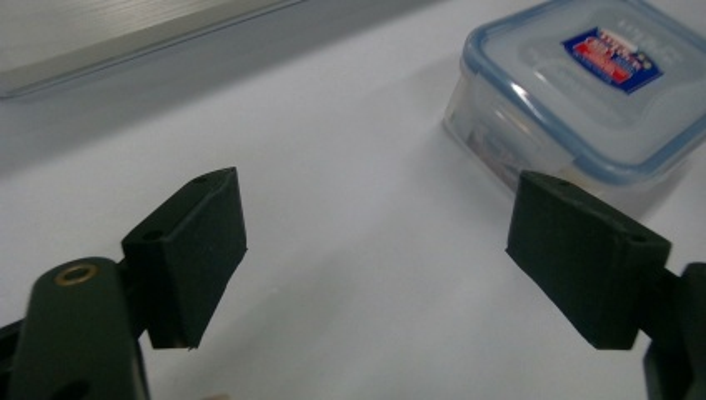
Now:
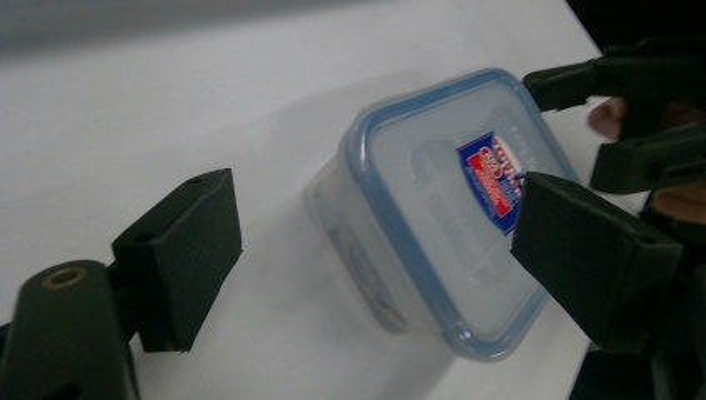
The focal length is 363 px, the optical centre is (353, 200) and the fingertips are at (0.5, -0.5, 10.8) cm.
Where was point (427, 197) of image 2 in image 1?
[540, 74]
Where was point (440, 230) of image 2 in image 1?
[557, 94]
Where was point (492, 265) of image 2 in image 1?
[619, 116]
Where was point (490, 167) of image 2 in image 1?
[599, 50]
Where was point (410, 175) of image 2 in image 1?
[522, 62]
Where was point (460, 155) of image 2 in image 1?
[565, 46]
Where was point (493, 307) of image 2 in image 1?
[628, 144]
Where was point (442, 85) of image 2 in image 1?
[536, 5]
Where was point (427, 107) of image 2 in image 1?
[527, 21]
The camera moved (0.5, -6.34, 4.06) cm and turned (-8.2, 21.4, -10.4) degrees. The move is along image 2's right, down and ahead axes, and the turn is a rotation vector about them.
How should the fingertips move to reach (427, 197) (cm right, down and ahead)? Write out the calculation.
In image 1: (540, 74)
Lens distortion: small
With the camera's turn undone = (540, 74) rotated by (8.2, -21.4, 10.4) degrees = (418, 54)
Disparity in y = 54 − 197 = -143 px
Pixels from centre = 54 − 200 = -146 px
Depth = (focal length × move down − pixels from centre × move ahead) / disparity = (363 × (-6.34) − (-146) × 4.06) / (-143) = (-2301.42 − (-592.76)) / (-143) = -1708.66 / (-143) = 11.9 cm
Right of the camera = (x − centre x) × depth / focal length = (427 − 353) × 11.9 / 363 = 2.4 cm
Down from the camera = (y − centre y) × depth / focal length = (197 − 200) × 11.9 / 363 = -0.1 cm
Offset = (right, down, depth) − fingertips = (2.4, -0.1, 11.9) − (0.5, -0.5, 10.8) = (1.9, 0.4, 1.1) cm
Would the fingertips close on that exact spot? maybe
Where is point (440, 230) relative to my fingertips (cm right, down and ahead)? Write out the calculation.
In image 1: (557, 94)
Lens distortion: small
With the camera's turn undone = (557, 94) rotated by (8.2, -21.4, 10.4) degrees = (427, 77)
Disparity in y = 77 − 230 = -153 px
Pixels from centre = 77 − 200 = -123 px
Depth = (focal length × move down − pixels from centre × move ahead) / disparity = (363 × (-6.34) − (-123) × 4.06) / (-153) = (-2301.42 − (-499.38)) / (-153) = -1802.04 / (-153) = 11.8 cm
Right of the camera = (x − centre x) × depth / focal length = (440 − 353) × 11.8 / 363 = 2.8 cm
Down from the camera = (y − centre y) × depth / focal length = (230 − 200) × 11.8 / 363 = 1.0 cm
Offset = (right, down, depth) − fingertips = (2.8, 1.0, 11.8) − (0.5, -0.5, 10.8) = (2.3, 1.5, 1.0) cm
Would the fingertips close on that exact spot? maybe
